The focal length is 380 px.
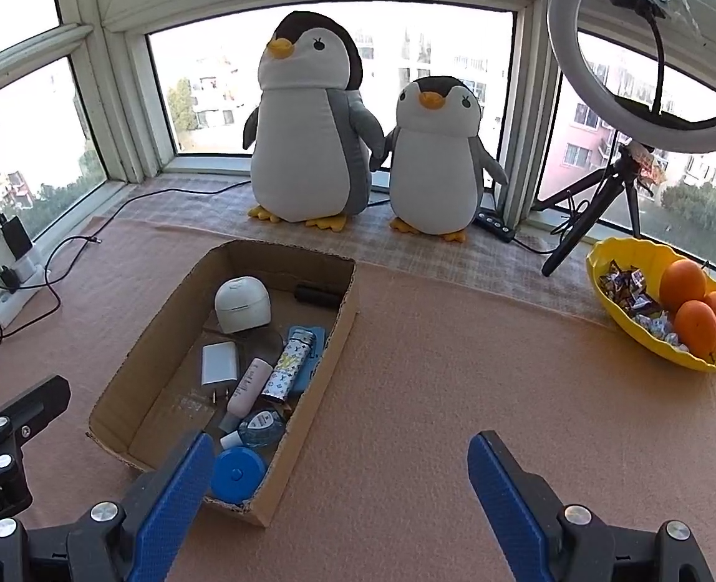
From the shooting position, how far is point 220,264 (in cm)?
42.1

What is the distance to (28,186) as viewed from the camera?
495mm

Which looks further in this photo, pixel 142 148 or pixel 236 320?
pixel 142 148

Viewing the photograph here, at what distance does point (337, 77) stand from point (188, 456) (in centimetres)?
46.0

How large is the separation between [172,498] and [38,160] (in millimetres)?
756

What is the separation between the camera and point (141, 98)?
1.976ft

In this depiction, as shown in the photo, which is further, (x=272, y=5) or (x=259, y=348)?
(x=272, y=5)

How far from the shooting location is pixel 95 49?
0.487 metres

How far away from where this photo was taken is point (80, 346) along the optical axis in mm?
390

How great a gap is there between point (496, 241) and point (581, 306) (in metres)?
0.151

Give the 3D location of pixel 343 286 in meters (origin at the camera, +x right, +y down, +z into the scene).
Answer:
(-0.015, -0.005, 0.406)

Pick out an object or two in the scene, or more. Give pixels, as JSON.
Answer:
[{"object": "ring light", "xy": [663, 32]}]

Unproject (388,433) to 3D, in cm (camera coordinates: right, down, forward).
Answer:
(2.7, 12.2, 31.5)

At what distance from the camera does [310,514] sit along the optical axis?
263 mm

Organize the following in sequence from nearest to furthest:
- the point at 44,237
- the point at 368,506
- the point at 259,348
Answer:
the point at 368,506 → the point at 259,348 → the point at 44,237

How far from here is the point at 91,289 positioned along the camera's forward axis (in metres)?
0.466

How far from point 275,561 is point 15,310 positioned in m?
0.552

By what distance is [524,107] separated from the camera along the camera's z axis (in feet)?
1.390
